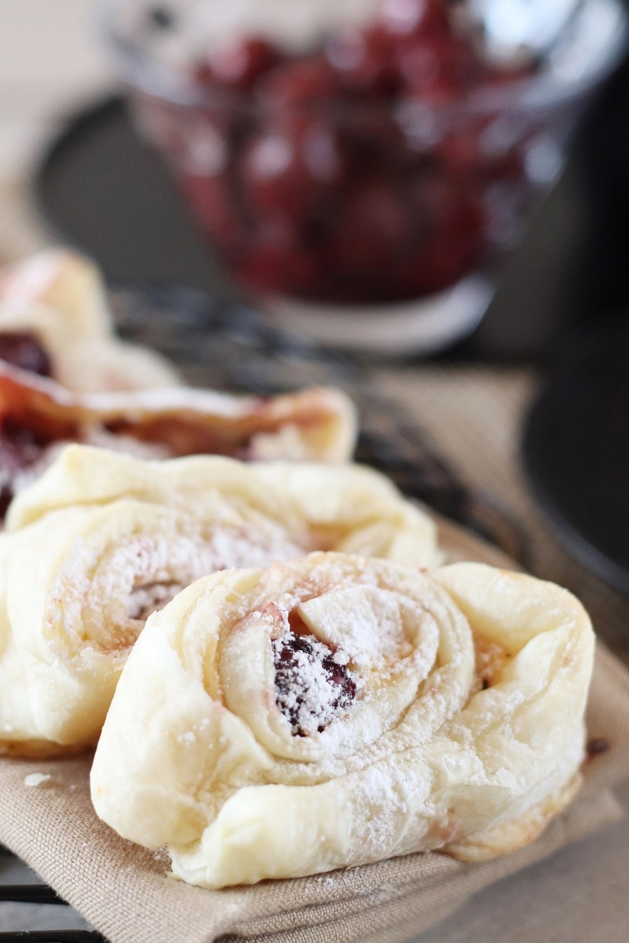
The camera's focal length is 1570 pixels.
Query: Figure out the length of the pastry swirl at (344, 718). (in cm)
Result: 9.0 cm
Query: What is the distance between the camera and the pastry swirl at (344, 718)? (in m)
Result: 0.285 m
